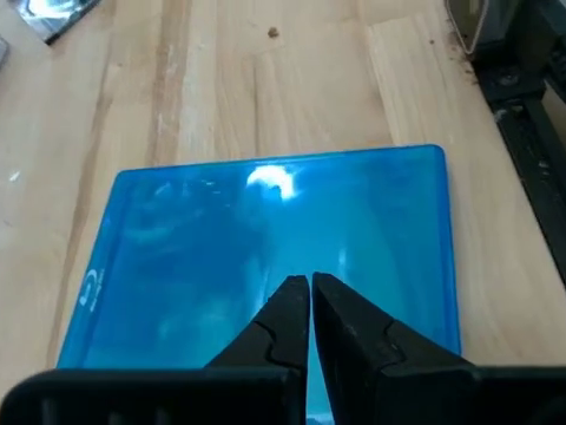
The depth at the spot at pixel (229,98) is 228 millimetres.
The spot at pixel (413,206) is at a depth of 158 millimetres.
The distance between the lens and the spot at pixel (276,91) is 219 millimetres.
Of the spot at pixel (98,229) and the spot at pixel (540,228), the one in front from the camera's view is the spot at pixel (540,228).
Seen from the camera, the spot at pixel (249,56) lies at a depth of 239 millimetres.
The spot at pixel (224,17) sits 264 millimetres from the camera.
From the spot at pixel (276,91) to the spot at pixel (540,228) it is 145 millimetres.
